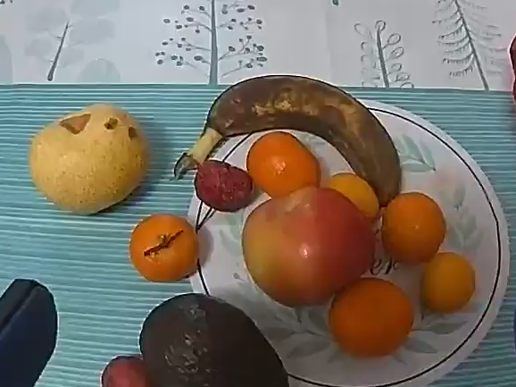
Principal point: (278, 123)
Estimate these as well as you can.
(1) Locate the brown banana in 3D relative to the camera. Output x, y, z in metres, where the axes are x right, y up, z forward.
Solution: (-0.012, 0.018, 0.357)
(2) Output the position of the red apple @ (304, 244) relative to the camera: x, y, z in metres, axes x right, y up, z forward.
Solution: (0.013, -0.057, 0.273)
